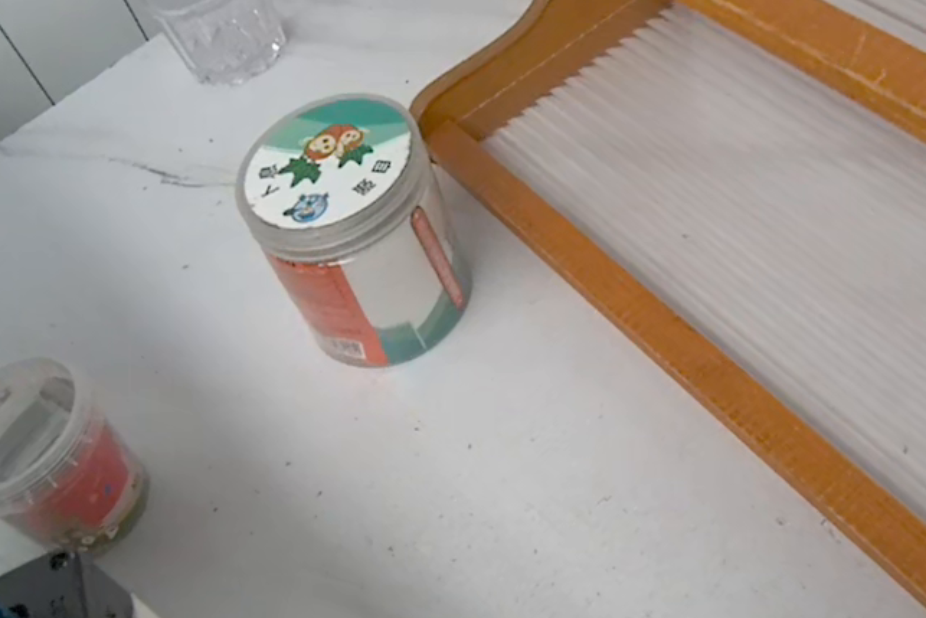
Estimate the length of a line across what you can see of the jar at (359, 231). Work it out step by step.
Real span ≈ 7.7 cm
Edge pixels: (281, 279), (436, 185)
Span in the image = √((436 - 281)² + (279 - 185)²) = 181 px
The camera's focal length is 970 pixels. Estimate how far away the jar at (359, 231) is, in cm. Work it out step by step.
Distance from the camera = focal length × real span / span in the image = 970 × 7.7 / 181 = 41.3 cm
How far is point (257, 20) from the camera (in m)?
0.611
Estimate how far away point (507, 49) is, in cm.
51.9
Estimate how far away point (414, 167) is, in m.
0.413
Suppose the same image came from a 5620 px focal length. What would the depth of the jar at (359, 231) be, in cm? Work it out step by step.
Distance from the camera = focal length × real span / span in the image = 5620 × 7.7 / 181 = 239.1 cm
